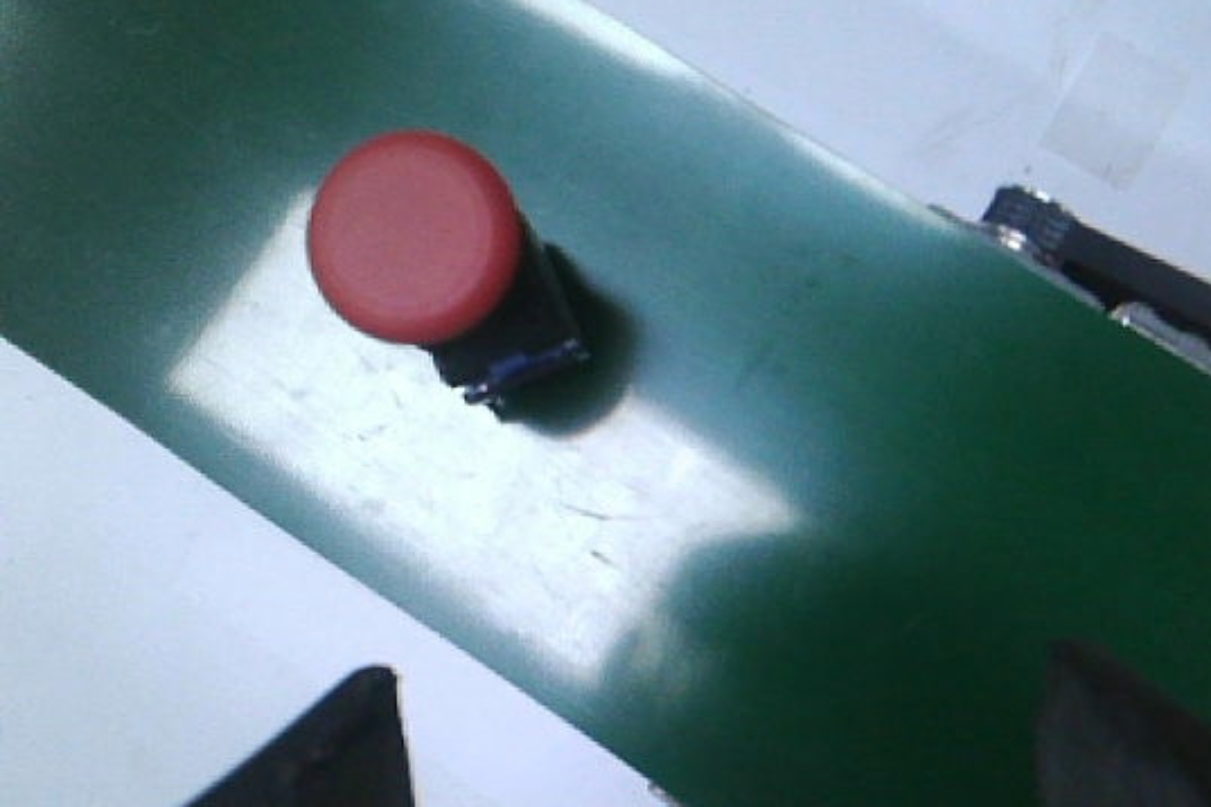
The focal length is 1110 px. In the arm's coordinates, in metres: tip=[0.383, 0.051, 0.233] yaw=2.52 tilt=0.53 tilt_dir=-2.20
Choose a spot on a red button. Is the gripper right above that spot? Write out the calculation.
Red button: at (413, 237)
Going straight down, the gripper lands at: (738, 684)
Gap right in the picture ≈ -0.049 m
Gap up in the picture ≈ 0.074 m
Picture right, in the arm's axes = (cos(yaw), sin(yaw)) = (cos(2.52), sin(2.52)) = (-0.813, 0.582)
Picture up, in the arm's axes = (-sin(yaw), cos(yaw)) = (-0.582, -0.813)
Move = gap right · picture right + gap up · picture up = -0.049 · (-0.813, 0.582) + 0.074 · (-0.582, -0.813) = (-0.003, -0.089) m
Target = tip + move = (0.383, 0.051) + (-0.003, -0.089) = (0.380, -0.038) m
Distance to move = √((-0.003)² + (-0.089)²) = 0.089 m
Lined up (within 0.02 m)? 0.089 ≥ 0.02, so no
